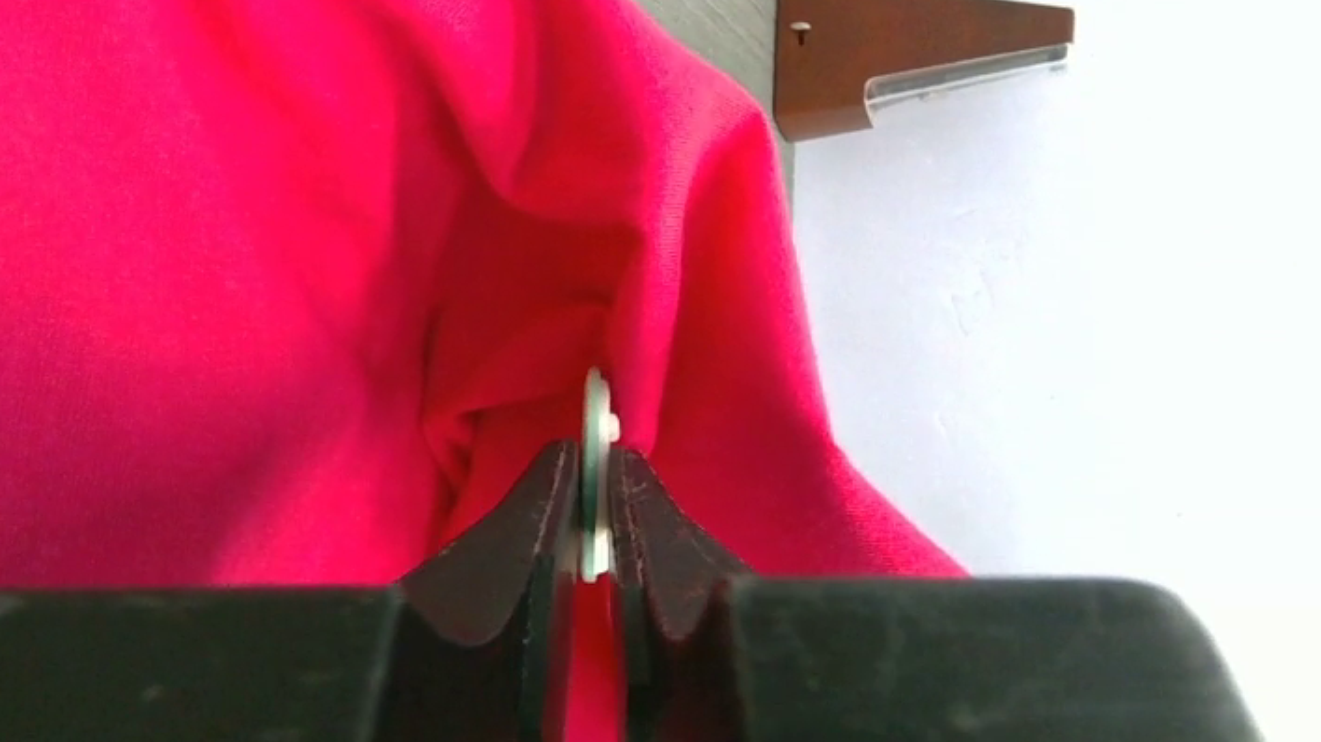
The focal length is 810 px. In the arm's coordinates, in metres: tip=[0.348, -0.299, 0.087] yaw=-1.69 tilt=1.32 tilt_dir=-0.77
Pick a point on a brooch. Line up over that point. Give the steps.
Brooch: at (596, 412)
Going straight down, the gripper lands at: (336, 449)
Offset right in the image: about -0.003 m
Offset up in the image: about 0.009 m
Image right, in the arm's axes = (cos(yaw), sin(yaw)) = (cos(-1.69), sin(-1.69)) = (-0.119, -0.993)
Image up, in the arm's axes = (-sin(yaw), cos(yaw)) = (0.993, -0.119)
Move = offset right * image right + offset up * image up = -0.003 * (-0.119, -0.993) + 0.009 * (0.993, -0.119) = (0.009, 0.002) m
Goal = tip + move = (0.348, -0.299) + (0.009, 0.002) = (0.357, -0.297) m
Length of the move = sqrt(0.009^2 + 0.002^2) = 0.009 m
Lined up to begin with (within 0.02 m)? 0.009 < 0.02, so yes
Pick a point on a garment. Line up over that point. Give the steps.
Garment: at (185, 230)
Going straight down, the gripper lands at: (336, 449)
Offset right in the image: about -0.037 m
Offset up in the image: about 0.041 m
Image right, in the arm's axes = (cos(yaw), sin(yaw)) = (cos(-1.69), sin(-1.69)) = (-0.119, -0.993)
Image up, in the arm's axes = (-sin(yaw), cos(yaw)) = (0.993, -0.119)
Move = offset right * image right + offset up * image up = -0.037 * (-0.119, -0.993) + 0.041 * (0.993, -0.119) = (0.045, 0.032) m
Goal = tip + move = (0.348, -0.299) + (0.045, 0.032) = (0.393, -0.267) m
Length of the move = sqrt(0.045^2 + 0.032^2) = 0.055 m
Lined up to begin with (within 0.02 m)? 0.055 >= 0.02, so no
